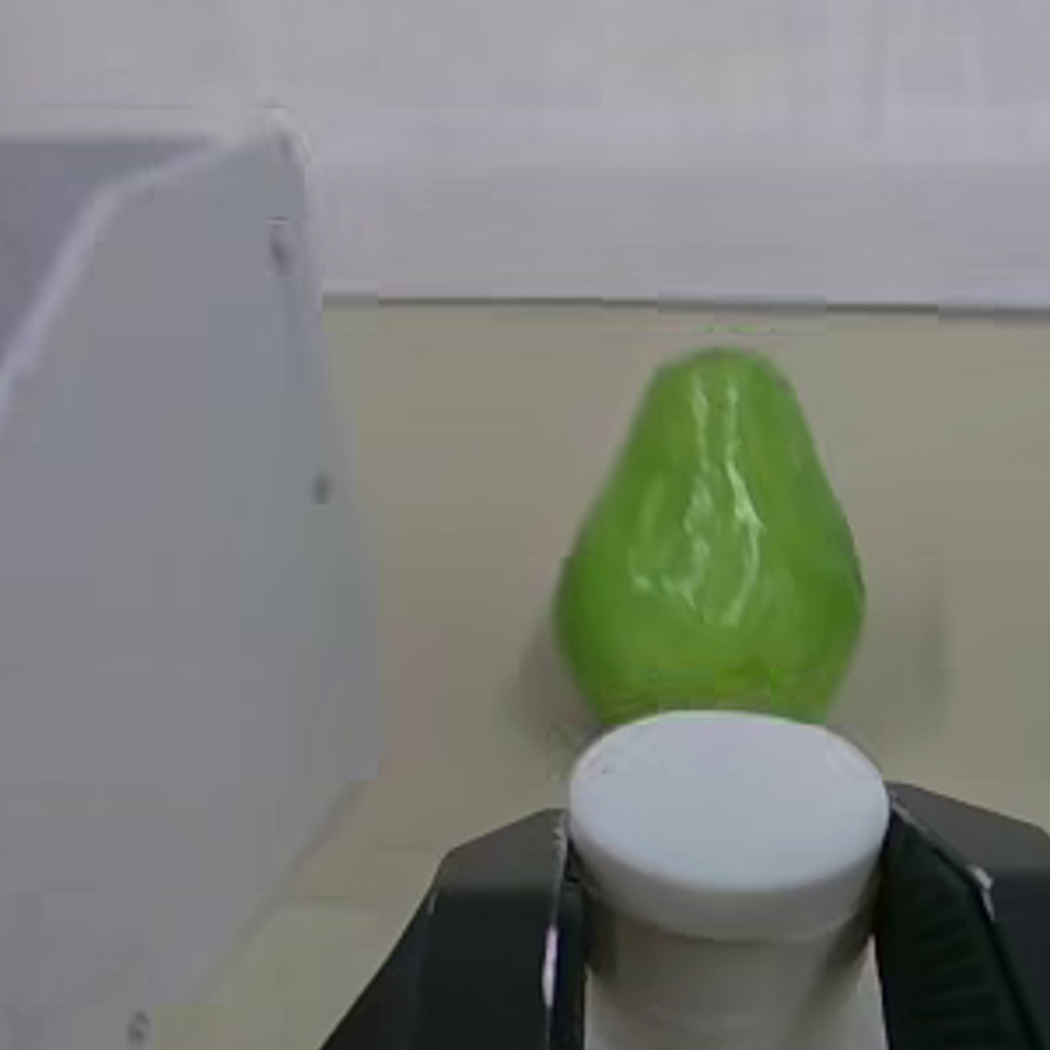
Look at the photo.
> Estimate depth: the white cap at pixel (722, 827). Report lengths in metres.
0.091 metres
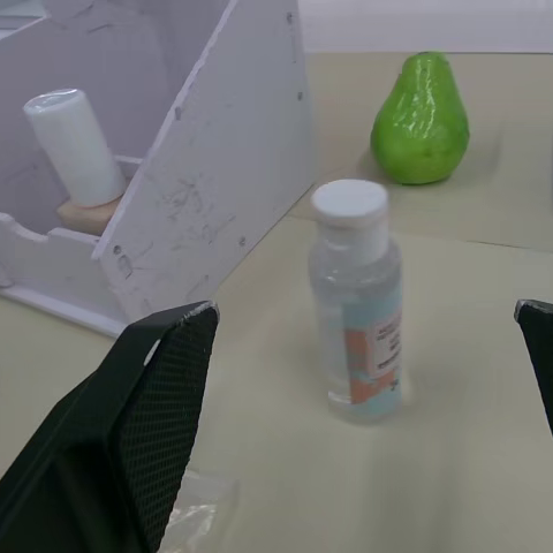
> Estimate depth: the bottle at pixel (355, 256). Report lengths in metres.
0.143 metres
